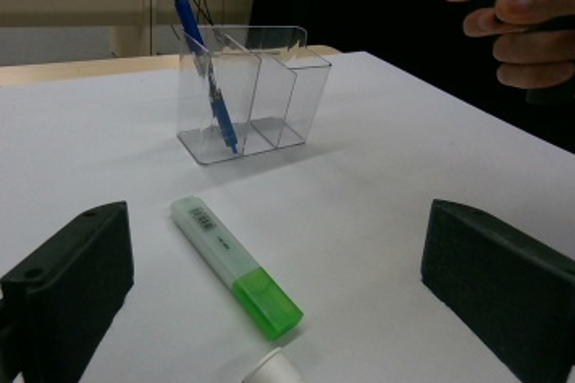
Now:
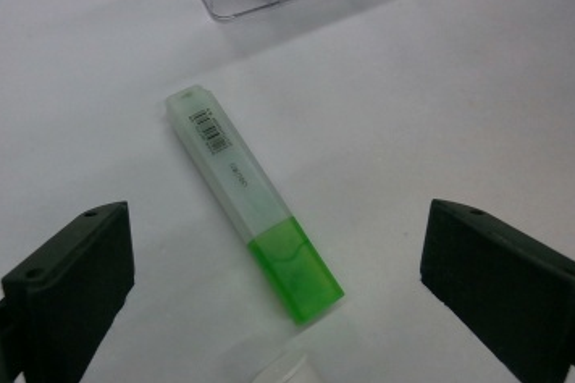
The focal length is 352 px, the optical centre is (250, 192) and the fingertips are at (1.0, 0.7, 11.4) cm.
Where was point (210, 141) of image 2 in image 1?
[203, 224]
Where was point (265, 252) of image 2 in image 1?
[244, 288]
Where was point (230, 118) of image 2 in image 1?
[215, 214]
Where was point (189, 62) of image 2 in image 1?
[183, 187]
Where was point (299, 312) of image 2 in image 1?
[272, 326]
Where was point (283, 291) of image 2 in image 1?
[259, 314]
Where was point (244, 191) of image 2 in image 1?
[227, 251]
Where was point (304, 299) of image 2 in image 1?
[275, 317]
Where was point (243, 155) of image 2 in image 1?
[225, 233]
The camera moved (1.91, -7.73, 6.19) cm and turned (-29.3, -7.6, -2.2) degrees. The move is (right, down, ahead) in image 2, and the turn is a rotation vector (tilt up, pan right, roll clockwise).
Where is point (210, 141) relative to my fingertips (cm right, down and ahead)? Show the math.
Match in image 1: (203, 224)
Lens distortion: small
With the camera's turn undone = (203, 224) rotated by (29.3, 7.6, 2.2) degrees = (251, 34)
Parallax in y = 34 − 141 = -107 px
Pixels from centre = 34 − 192 = -158 px
Depth = (focal length × move down − pixels from centre × move ahead) / parallax = (352 × (-7.73) − (-158) × 6.19) / (-107) = (-2720.96 − (-978.02)) / (-107) = -1742.94 / (-107) = 16.3 cm
Right of the camera = (x − centre x) × depth / focal length = (210 − 250) × 16.3 / 352 = -1.9 cm
Down from the camera = (y − centre y) × depth / focal length = (141 − 192) × 16.3 / 352 = -2.4 cm
Offset = (right, down, depth) − fingertips = (-1.9, -2.4, 16.3) − (1.0, 0.7, 11.4) = (-2.9, -3.1, 4.9) cm
Between the fingers? no
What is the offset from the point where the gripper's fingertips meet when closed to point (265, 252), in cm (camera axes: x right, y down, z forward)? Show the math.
Match in image 1: (244, 288)
Lens distortion: small
With the camera's turn undone = (244, 288) rotated by (29.3, 7.6, 2.2) degrees = (292, 104)
Parallax in y = 104 − 252 = -148 px
Pixels from centre = 104 − 192 = -88 px
Depth = (focal length × move down − pixels from centre × move ahead) / parallax = (352 × (-7.73) − (-88) × 6.19) / (-148) = (-2720.96 − (-544.72)) / (-148) = -2176.24 / (-148) = 14.7 cm
Right of the camera = (x − centre x) × depth / focal length = (265 − 250) × 14.7 / 352 = 0.6 cm
Down from the camera = (y − centre y) × depth / focal length = (252 − 192) × 14.7 / 352 = 2.5 cm
Offset = (right, down, depth) − fingertips = (0.6, 2.5, 14.7) − (1.0, 0.7, 11.4) = (-0.4, 1.8, 3.3) cm
Between the fingers? no
